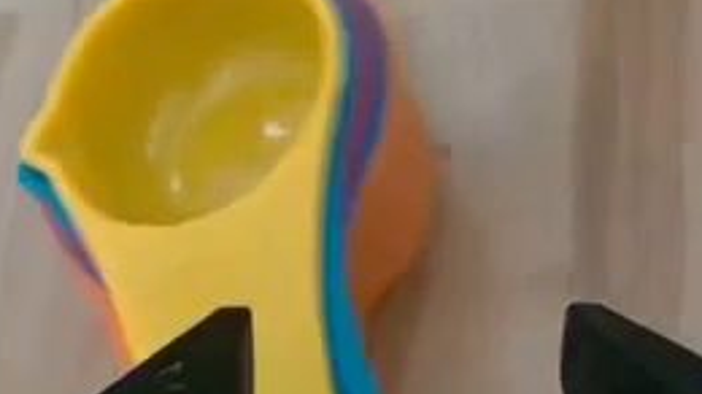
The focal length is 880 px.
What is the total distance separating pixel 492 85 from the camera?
22.4 centimetres

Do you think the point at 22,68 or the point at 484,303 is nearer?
the point at 484,303

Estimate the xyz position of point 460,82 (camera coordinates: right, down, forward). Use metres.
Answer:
(0.028, -0.030, 0.227)

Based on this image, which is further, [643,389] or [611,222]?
[611,222]

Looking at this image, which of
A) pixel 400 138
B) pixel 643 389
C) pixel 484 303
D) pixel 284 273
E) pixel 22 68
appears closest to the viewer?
pixel 643 389

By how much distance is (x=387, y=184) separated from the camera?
0.578 ft

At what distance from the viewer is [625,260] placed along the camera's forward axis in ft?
0.638

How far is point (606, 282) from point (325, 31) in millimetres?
84

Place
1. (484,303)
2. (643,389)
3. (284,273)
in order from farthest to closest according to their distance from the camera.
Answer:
(484,303), (284,273), (643,389)

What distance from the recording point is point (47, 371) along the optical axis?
9.24 inches

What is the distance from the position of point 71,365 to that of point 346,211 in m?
0.114

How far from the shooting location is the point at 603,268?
0.195m

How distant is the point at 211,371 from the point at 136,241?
7.7cm

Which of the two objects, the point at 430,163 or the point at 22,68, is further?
the point at 22,68

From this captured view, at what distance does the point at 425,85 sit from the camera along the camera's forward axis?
0.758ft

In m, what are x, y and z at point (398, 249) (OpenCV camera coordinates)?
(0.010, 0.012, 0.193)

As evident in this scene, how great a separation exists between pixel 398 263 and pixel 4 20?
18.3cm

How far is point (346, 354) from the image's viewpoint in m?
0.144

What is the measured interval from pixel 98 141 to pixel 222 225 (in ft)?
0.152

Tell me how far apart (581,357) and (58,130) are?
0.123 metres

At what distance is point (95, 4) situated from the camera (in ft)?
0.942

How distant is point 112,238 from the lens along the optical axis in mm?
160

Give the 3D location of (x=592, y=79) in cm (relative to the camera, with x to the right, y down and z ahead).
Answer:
(5.9, -2.9, 21.5)
